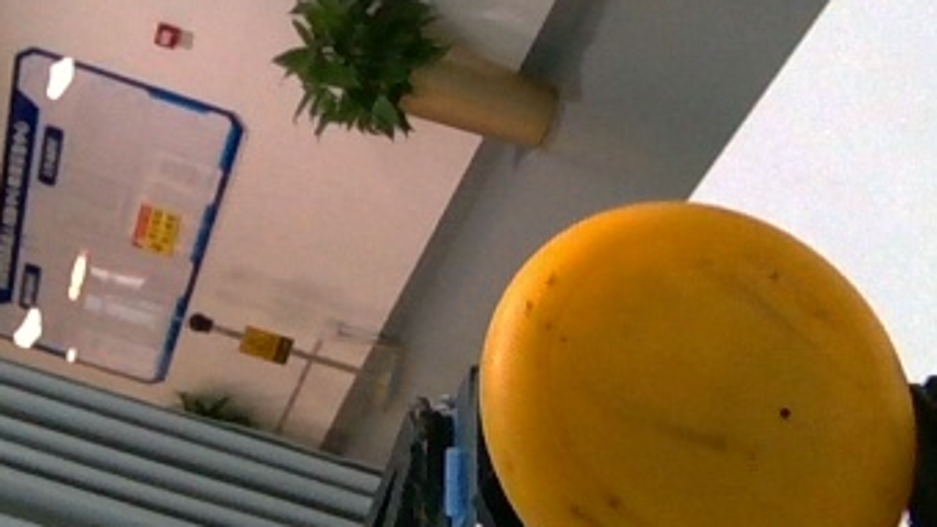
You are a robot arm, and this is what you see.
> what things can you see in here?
there's a big round yellow-orange object, dark gripper parts, a potted plant, a blue-edged board on the wall, a small red box on the wall, a stand with a yellow sign and some grey ridged slats.
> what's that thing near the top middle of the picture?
it's a leafy green plant in a tall tan pot, which looks tipped sideways because the camera is tilted.
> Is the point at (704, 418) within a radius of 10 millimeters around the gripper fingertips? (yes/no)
No
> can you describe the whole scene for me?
the view is tilted, and a smooth round yellow-orange object with a few dark specks fills the lower right, with dark gripper parts beside it. behind it is a room with a grey floor and a pale wall, where there's a potted plant and a shiny blue-edged board. grey ridged slats fill the lower left corner, and a bright white surface takes up the upper right.
